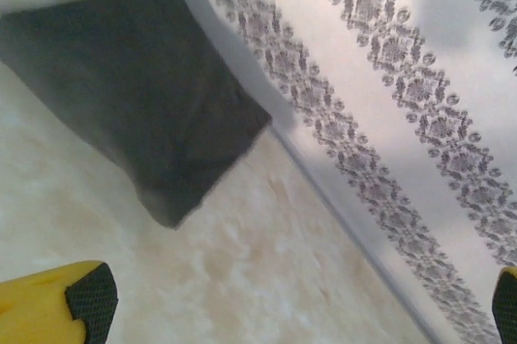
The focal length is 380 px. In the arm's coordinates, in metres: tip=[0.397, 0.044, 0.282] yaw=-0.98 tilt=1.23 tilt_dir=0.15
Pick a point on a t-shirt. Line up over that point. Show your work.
T-shirt: at (133, 84)
Going straight down, the gripper lands: left of the image
Gap right in the image ≈ 0.024 m
Gap up in the image ≈ 0.206 m
Image right, in the arm's axes = (cos(yaw), sin(yaw)) = (cos(-0.98), sin(-0.98)) = (0.557, -0.830)
Image up, in the arm's axes = (-sin(yaw), cos(yaw)) = (0.830, 0.557)
Move = gap right × image right + gap up × image up = 0.024 × (0.557, -0.830) + 0.206 × (0.830, 0.557) = (0.184, 0.095) m
New position = tip + move = (0.397, 0.044) + (0.184, 0.095) = (0.581, 0.139) m
Length of the move = √(0.184² + 0.095²) = 0.207 m
Lined up already (within 0.02 m)? 0.207 ≥ 0.02, so no
